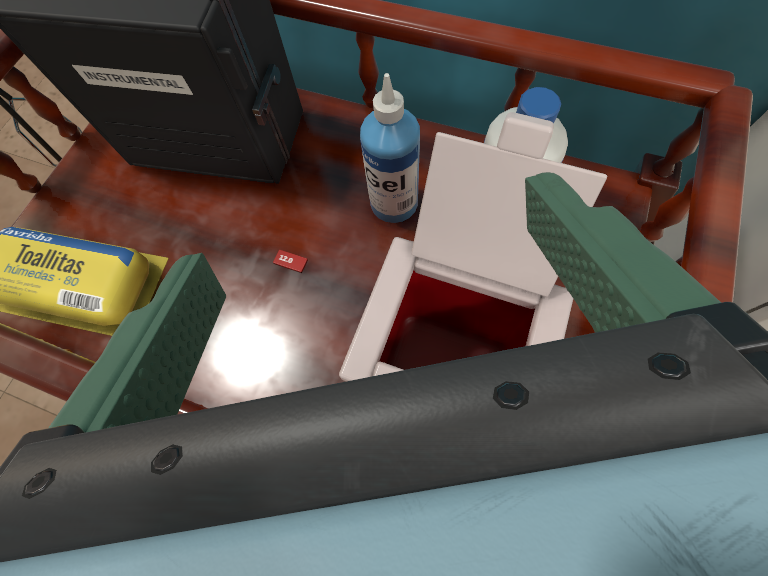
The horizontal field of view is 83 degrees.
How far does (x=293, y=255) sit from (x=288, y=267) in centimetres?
1.5

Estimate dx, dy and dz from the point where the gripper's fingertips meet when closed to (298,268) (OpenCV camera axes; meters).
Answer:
(-0.089, -0.005, 0.335)

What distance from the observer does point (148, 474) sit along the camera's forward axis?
0.062 m

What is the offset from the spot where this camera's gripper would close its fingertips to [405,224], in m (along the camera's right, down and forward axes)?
(0.031, -0.057, 0.352)

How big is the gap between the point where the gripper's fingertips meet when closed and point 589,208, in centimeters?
7.1

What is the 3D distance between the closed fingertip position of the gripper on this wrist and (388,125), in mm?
260

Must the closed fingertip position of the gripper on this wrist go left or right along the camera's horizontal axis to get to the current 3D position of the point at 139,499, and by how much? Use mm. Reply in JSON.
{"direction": "left", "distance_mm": 27}

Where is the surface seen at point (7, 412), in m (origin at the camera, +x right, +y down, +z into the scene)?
(-0.993, 0.329, 1.148)

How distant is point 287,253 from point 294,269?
2.2 cm

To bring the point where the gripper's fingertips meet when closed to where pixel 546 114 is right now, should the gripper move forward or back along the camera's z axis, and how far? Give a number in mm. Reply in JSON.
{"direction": "forward", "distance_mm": 182}

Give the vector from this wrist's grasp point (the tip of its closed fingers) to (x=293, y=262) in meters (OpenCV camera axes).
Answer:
(-0.095, -0.012, 0.338)

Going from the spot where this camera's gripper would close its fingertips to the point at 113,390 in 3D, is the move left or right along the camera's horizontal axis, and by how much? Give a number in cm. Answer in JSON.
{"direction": "left", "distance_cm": 5.6}

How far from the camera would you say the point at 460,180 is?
27.7cm

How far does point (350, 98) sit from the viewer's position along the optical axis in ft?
2.790

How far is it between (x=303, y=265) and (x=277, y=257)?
0.032 metres

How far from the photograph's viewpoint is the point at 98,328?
0.476 m

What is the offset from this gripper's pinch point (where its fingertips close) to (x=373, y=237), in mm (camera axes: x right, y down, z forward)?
(-6, -42, 348)

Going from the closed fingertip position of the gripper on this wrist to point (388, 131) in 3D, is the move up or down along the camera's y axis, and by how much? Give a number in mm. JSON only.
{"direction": "up", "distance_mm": 121}

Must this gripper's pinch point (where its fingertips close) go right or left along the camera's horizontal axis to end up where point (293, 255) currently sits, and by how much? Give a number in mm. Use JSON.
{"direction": "left", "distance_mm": 96}

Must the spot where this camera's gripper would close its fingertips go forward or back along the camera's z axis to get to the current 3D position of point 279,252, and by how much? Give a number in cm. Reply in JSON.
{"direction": "forward", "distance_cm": 34.3}
